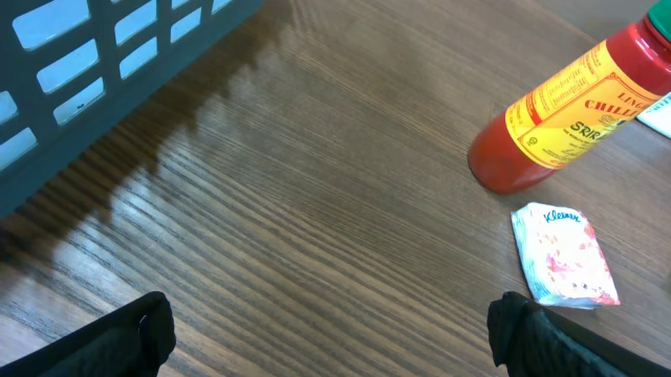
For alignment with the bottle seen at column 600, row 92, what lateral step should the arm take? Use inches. 6.1 inches to the right to line up with the bottle seen at column 600, row 92.
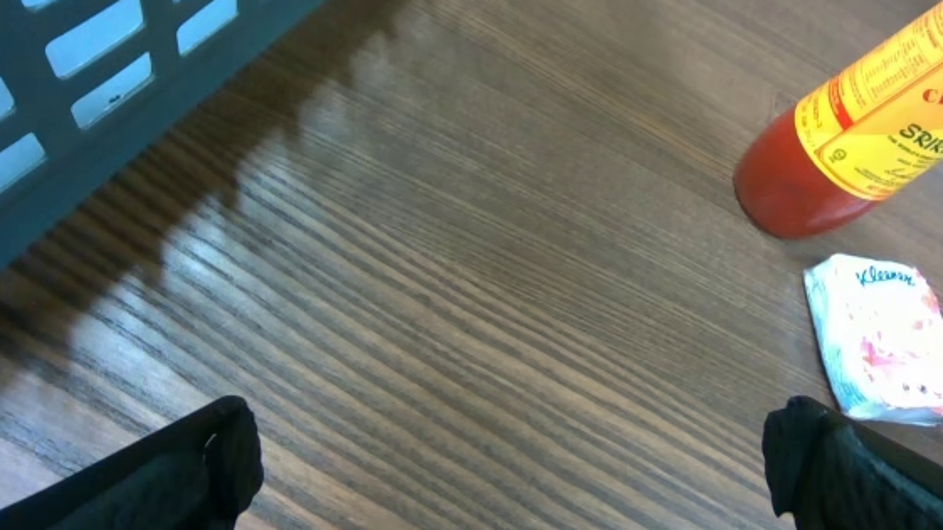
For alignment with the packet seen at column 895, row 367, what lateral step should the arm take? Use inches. 6.4 inches to the right to line up with the packet seen at column 895, row 367.
